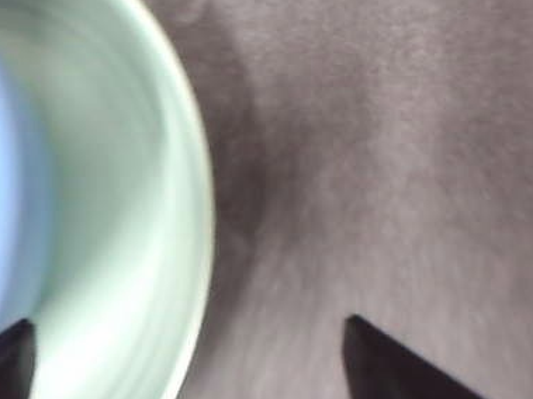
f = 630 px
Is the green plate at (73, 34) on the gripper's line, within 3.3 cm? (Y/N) N.
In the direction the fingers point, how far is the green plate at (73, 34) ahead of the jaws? 10.7 cm.
